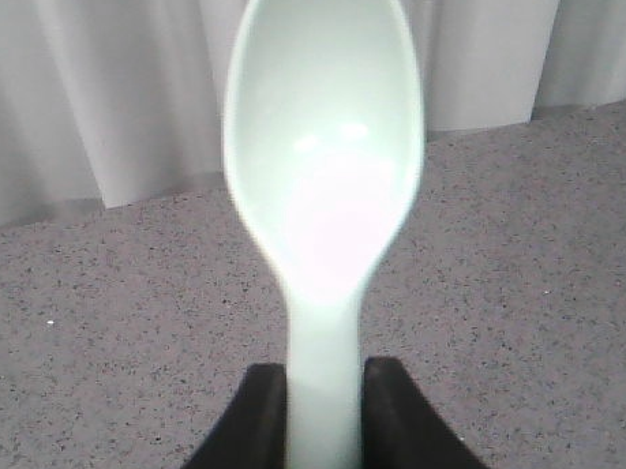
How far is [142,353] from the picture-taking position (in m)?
0.515

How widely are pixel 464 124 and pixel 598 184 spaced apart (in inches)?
5.70

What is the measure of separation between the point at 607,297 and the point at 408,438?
0.492m

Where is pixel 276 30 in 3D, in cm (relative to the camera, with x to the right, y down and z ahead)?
(-0.8, -4.5, 15.2)

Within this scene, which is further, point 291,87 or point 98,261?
point 98,261

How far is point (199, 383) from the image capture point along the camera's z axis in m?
0.495

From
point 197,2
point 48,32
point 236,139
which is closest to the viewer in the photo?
point 236,139

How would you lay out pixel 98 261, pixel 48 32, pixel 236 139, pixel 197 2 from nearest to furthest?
pixel 236 139
pixel 48 32
pixel 197 2
pixel 98 261

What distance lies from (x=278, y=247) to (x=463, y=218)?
0.483 metres

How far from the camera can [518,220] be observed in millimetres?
592

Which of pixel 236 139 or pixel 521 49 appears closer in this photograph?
pixel 236 139

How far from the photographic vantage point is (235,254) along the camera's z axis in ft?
1.901

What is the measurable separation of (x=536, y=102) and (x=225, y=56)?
0.339 meters

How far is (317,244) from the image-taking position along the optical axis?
13.4cm

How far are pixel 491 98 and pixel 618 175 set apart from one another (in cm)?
13.8

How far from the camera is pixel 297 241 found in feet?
0.444

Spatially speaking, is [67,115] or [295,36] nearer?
[295,36]

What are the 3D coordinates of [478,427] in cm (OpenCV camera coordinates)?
(11.2, 13.1, 46.1)

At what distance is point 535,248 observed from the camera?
1.866ft

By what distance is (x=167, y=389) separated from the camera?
0.493m

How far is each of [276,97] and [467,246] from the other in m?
0.445

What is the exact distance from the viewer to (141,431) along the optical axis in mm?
471

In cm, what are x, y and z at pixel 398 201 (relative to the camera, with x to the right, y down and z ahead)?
(1.8, -0.7, 13.9)
